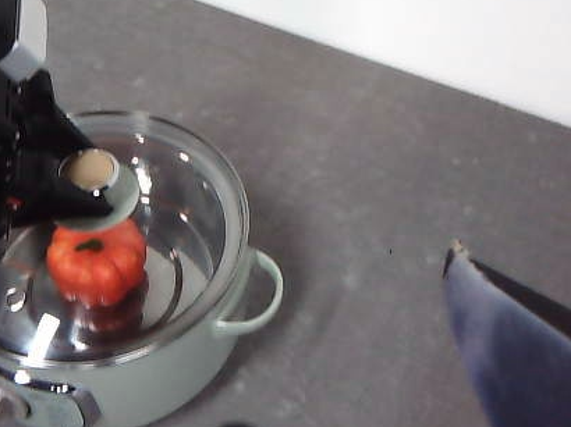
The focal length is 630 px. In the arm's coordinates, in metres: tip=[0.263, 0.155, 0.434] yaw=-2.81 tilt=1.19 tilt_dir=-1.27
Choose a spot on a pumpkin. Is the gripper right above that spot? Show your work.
Pumpkin: at (96, 267)
Spot straight below the gripper: below the image
Gap right in the image ~ -0.077 m
Gap up in the image ~ 0.212 m
Image right, in the arm's axes = (cos(yaw), sin(yaw)) = (cos(-2.81), sin(-2.81)) = (-0.946, -0.326)
Image up, in the arm's axes = (-sin(yaw), cos(yaw)) = (0.326, -0.946)
Move = gap right * image right + gap up * image up = -0.077 * (-0.946, -0.326) + 0.212 * (0.326, -0.946) = (0.142, -0.175) m
Target = tip + move = (0.263, 0.155) + (0.142, -0.175) = (0.405, -0.020) m
Distance to move = sqrt(0.142**2 + (-0.175)**2) = 0.225 m
Lined up (within 0.02 m)? 0.225 >= 0.02, so no
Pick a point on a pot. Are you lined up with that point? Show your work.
Pot: at (71, 367)
Spot straight below the gripper: below the image
Gap right in the image ~ -0.076 m
Gap up in the image ~ 0.115 m
Image right, in the arm's axes = (cos(yaw), sin(yaw)) = (cos(-2.81), sin(-2.81)) = (-0.946, -0.326)
Image up, in the arm's axes = (-sin(yaw), cos(yaw)) = (0.326, -0.946)
Move = gap right * image right + gap up * image up = -0.076 * (-0.946, -0.326) + 0.115 * (0.326, -0.946) = (0.109, -0.084) m
Target = tip + move = (0.263, 0.155) + (0.109, -0.084) = (0.372, 0.071) m
Distance to move = sqrt(0.109**2 + (-0.084)**2) = 0.138 m
Lined up (within 0.02 m)? 0.138 >= 0.02, so no
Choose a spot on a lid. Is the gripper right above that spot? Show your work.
Lid: at (190, 216)
Spot straight below the gripper: below the image
Gap right in the image ~ -0.006 m
Gap up in the image ~ 0.286 m
Image right, in the arm's axes = (cos(yaw), sin(yaw)) = (cos(-2.81), sin(-2.81)) = (-0.946, -0.326)
Image up, in the arm's axes = (-sin(yaw), cos(yaw)) = (0.326, -0.946)
Move = gap right * image right + gap up * image up = -0.006 * (-0.946, -0.326) + 0.286 * (0.326, -0.946) = (0.099, -0.269) m
Target = tip + move = (0.263, 0.155) + (0.099, -0.269) = (0.362, -0.114) m
Distance to move = sqrt(0.099**2 + (-0.269)**2) = 0.287 m
Lined up (within 0.02 m)? 0.287 >= 0.02, so no
